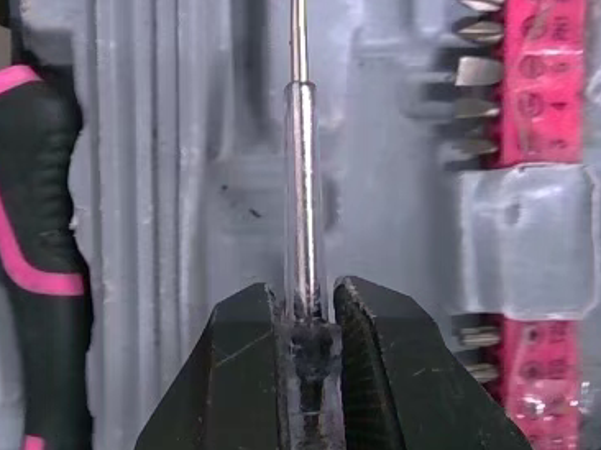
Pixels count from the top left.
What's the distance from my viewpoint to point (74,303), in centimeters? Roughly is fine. Approx. 12 cm
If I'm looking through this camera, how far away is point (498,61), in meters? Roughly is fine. Approx. 0.14 m
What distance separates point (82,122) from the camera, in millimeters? Approx. 121 mm
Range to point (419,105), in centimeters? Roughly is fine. Approx. 14 cm
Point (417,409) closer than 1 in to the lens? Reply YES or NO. NO
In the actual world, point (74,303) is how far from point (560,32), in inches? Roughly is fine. Approx. 4 in
